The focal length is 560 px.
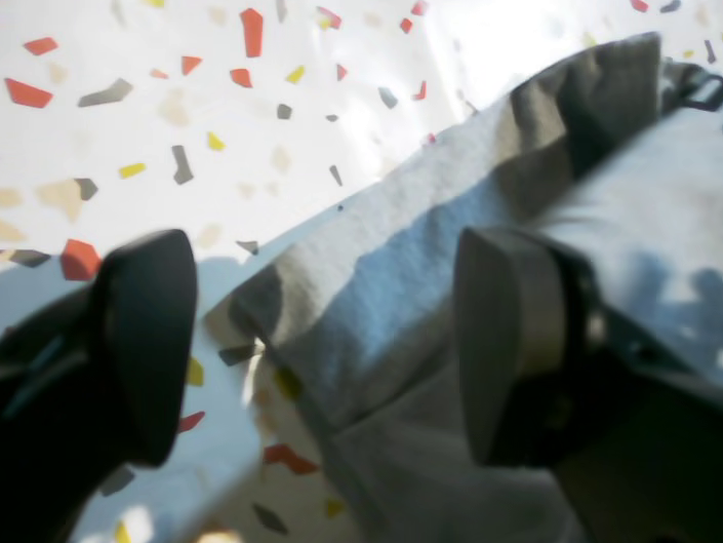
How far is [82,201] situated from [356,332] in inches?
4.08

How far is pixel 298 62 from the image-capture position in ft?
0.744

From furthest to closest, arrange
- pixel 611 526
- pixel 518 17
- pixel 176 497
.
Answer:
pixel 518 17 → pixel 176 497 → pixel 611 526

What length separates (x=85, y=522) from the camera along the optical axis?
0.536 ft

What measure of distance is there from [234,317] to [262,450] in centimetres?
4.7

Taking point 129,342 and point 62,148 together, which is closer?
point 129,342

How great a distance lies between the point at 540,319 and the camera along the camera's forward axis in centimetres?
7.9

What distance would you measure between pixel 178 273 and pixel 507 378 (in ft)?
0.203

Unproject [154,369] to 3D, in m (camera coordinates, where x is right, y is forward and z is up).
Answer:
(-0.035, 0.091, -0.016)

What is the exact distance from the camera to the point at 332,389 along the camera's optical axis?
0.196 meters

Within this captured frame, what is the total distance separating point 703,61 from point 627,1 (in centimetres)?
6.1

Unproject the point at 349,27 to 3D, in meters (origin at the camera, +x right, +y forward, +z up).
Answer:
(-0.006, 0.239, 0.101)

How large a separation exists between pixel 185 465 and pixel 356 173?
127 mm

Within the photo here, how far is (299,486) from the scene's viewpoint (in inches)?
7.53

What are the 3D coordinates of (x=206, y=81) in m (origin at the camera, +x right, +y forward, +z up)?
(-0.058, 0.211, 0.071)

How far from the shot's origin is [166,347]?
9.7 cm

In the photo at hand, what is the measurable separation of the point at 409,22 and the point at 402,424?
0.172 m

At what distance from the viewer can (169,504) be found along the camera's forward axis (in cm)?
17.4

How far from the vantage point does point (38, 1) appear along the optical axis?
19.4cm

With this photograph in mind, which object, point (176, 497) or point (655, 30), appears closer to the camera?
point (176, 497)

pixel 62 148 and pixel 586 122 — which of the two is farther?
pixel 586 122

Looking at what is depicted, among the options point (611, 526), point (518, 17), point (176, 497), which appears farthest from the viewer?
point (518, 17)

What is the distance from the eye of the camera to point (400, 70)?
0.244 metres
